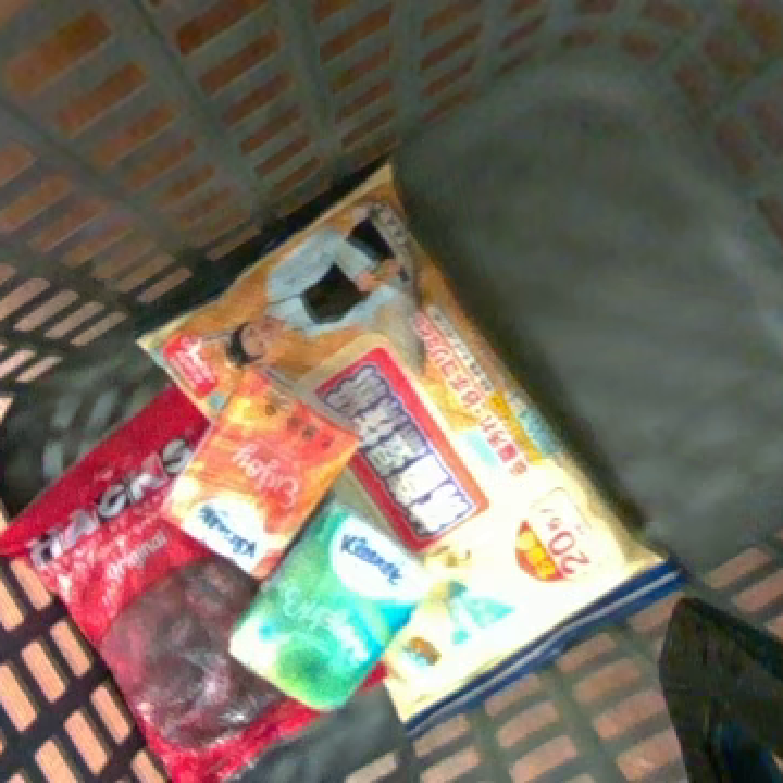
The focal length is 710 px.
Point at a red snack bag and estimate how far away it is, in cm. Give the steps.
Position in the image: (157, 599)
Opposite edges: (81, 463), (292, 731)
Apparent size = sqrt((292 - 81)**2 + (731 - 463)**2) = 341 px
Physical size ~ 15.1 cm
Distance from the camera = focal length * physical size / apparent size = 710 * 15.1 / 341 = 31.4 cm
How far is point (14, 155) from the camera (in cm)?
17.8
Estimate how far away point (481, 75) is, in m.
0.294
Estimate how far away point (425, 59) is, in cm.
25.1
